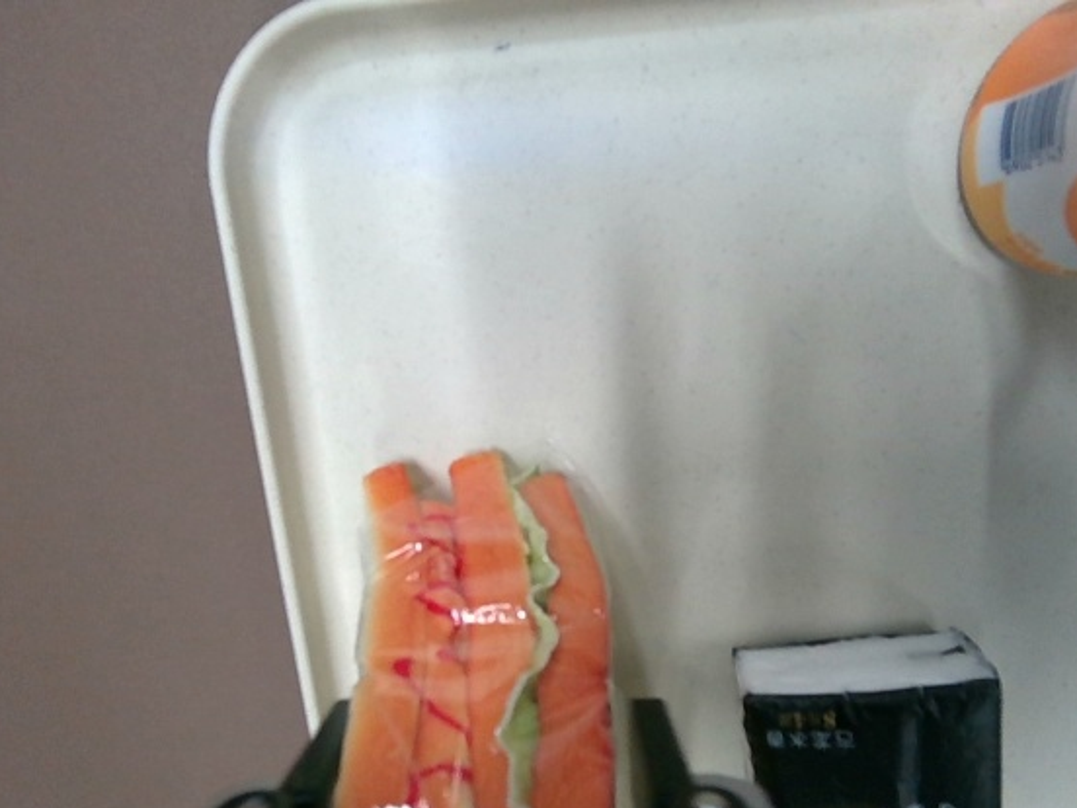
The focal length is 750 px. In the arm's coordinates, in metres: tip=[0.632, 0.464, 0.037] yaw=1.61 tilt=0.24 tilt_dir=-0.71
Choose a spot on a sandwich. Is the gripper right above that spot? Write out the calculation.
Sandwich: pixel (482, 705)
Spot straight below the gripper: (539, 634)
Gap right in the image ≈ 0.003 m
Gap up in the image ≈ 0.022 m, ignoring height (the point only appears below the landing spot because of the viewpoint)
Image right, in the arm's axes = (cos(yaw), sin(yaw)) = (cos(1.61), sin(1.61)) = (-0.039, 0.999)
Image up, in the arm's axes = (-sin(yaw), cos(yaw)) = (-0.999, -0.039)
Move = gap right × image right + gap up × image up = 0.003 × (-0.039, 0.999) + 0.022 × (-0.999, -0.039) = (-0.022, 0.002) m
New position = tip + move = (0.632, 0.464) + (-0.022, 0.002) = (0.610, 0.466) m
Length of the move = √((-0.022)² + 0.002²) = 0.022 m
Lined up (within 0.02 m)? 0.022 ≥ 0.02, so no
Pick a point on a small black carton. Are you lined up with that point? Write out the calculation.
Small black carton: pixel (871, 750)
Spot straight below the gripper: (539, 634)
Gap right in the image ≈ 0.076 m
Gap up in the image ≈ -0.008 m
Image right, in the arm's axes = (cos(yaw), sin(yaw)) = (cos(1.61), sin(1.61)) = (-0.039, 0.999)
Image up, in the arm's axes = (-sin(yaw), cos(yaw)) = (-0.999, -0.039)
Move = gap right × image right + gap up × image up = 0.076 × (-0.039, 0.999) + (-0.008) × (-0.999, -0.039) = (0.005, 0.076) m
New position = tip + move = (0.632, 0.464) + (0.005, 0.076) = (0.637, 0.540) m
Length of the move = √(0.005² + 0.076²) = 0.076 m
Lined up (within 0.02 m)? 0.076 ≥ 0.02, so no
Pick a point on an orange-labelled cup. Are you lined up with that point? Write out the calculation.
Orange-labelled cup: pixel (1072, 137)
Spot straight below the gripper: (539, 634)
Gap right in the image ≈ 0.089 m
Gap up in the image ≈ 0.110 m
Image right, in the arm's axes = (cos(yaw), sin(yaw)) = (cos(1.61), sin(1.61)) = (-0.039, 0.999)
Image up, in the arm's axes = (-sin(yaw), cos(yaw)) = (-0.999, -0.039)
Move = gap right × image right + gap up × image up = 0.089 × (-0.039, 0.999) + 0.110 × (-0.999, -0.039) = (-0.113, 0.085) m
New position = tip + move = (0.632, 0.464) + (-0.113, 0.085) = (0.519, 0.549) m
Length of the move = √((-0.113)² + 0.085²) = 0.141 m
Lined up (within 0.02 m)? 0.141 ≥ 0.02, so no
